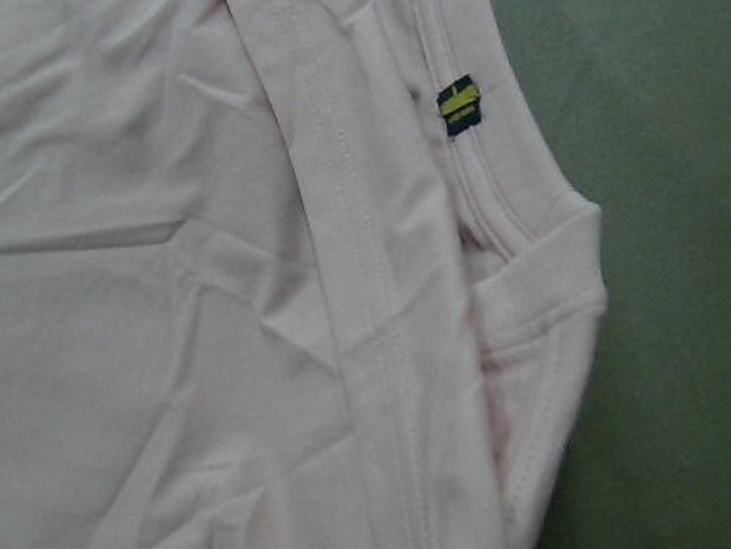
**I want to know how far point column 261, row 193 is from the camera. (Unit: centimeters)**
24 cm.

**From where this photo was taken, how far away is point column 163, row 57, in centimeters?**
25 cm.

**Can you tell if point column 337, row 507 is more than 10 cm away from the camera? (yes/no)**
Yes.

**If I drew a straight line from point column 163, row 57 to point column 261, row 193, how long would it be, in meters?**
0.06 m.

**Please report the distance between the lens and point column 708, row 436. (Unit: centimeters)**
23 cm.

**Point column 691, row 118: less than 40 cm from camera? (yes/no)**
Yes.

